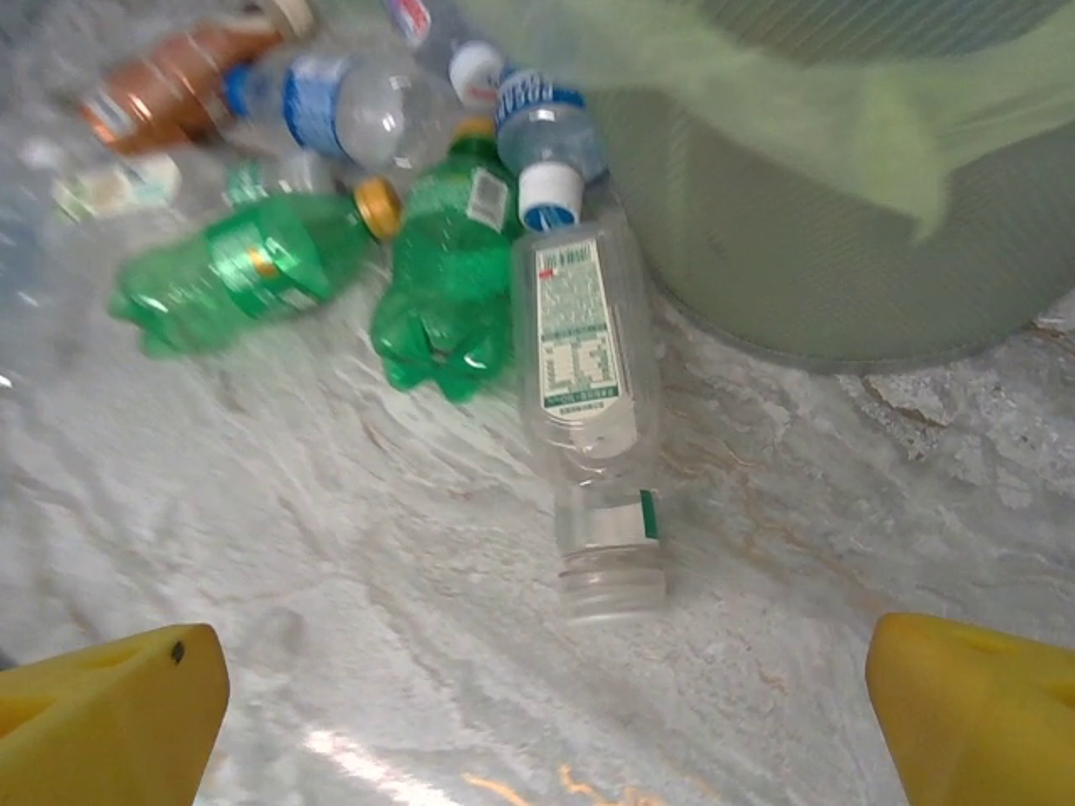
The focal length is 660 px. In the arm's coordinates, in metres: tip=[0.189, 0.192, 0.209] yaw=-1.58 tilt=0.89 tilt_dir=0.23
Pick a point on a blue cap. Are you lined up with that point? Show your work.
Blue cap: pixel (237, 76)
Where the gripper would land if lowered vertically: (684, 674)
Gap right in the image ≈ -0.232 m
Gap up in the image ≈ 0.349 m
Image right, in the arm's axes = (cos(yaw), sin(yaw)) = (cos(-1.58), sin(-1.58)) = (-0.009, -1.000)
Image up, in the arm's axes = (-sin(yaw), cos(yaw)) = (1.000, -0.009)
Move = gap right × image right + gap up × image up = -0.232 × (-0.009, -1.000) + 0.349 × (1.000, -0.009) = (0.351, 0.229) m
Target = tip + move = (0.189, 0.192) + (0.351, 0.229) = (0.540, 0.421) m
Length of the move = √(0.351² + 0.229²) = 0.419 m
Lined up (within 0.02 m)? 0.419 ≥ 0.02, so no
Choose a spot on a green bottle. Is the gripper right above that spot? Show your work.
Green bottle: pixel (442, 319)
Where the gripper would land if lowered vertically: (684, 674)
Gap right in the image ≈ -0.079 m
Gap up in the image ≈ 0.139 m
Image right, in the arm's axes = (cos(yaw), sin(yaw)) = (cos(-1.58), sin(-1.58)) = (-0.009, -1.000)
Image up, in the arm's axes = (-sin(yaw), cos(yaw)) = (1.000, -0.009)
Move = gap right × image right + gap up × image up = -0.079 × (-0.009, -1.000) + 0.139 × (1.000, -0.009) = (0.140, 0.078) m
Target = tip + move = (0.189, 0.192) + (0.140, 0.078) = (0.329, 0.270) m
Length of the move = √(0.140² + 0.078²) = 0.160 m
Lined up (within 0.02 m)? 0.160 ≥ 0.02, so no
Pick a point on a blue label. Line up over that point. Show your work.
Blue label: pixel (314, 76)
Where the gripper would land if lowered vertically: (684, 674)
Gap right in the image ≈ -0.161 m
Gap up in the image ≈ 0.307 m
Image right, in the arm's axes = (cos(yaw), sin(yaw)) = (cos(-1.58), sin(-1.58)) = (-0.009, -1.000)
Image up, in the arm's axes = (-sin(yaw), cos(yaw)) = (1.000, -0.009)
Move = gap right × image right + gap up × image up = -0.161 × (-0.009, -1.000) + 0.307 × (1.000, -0.009) = (0.308, 0.158) m
Target = tip + move = (0.189, 0.192) + (0.308, 0.158) = (0.497, 0.350) m
Length of the move = √(0.308² + 0.158²) = 0.346 m
Lined up already (within 0.02 m)? 0.346 ≥ 0.02, so no
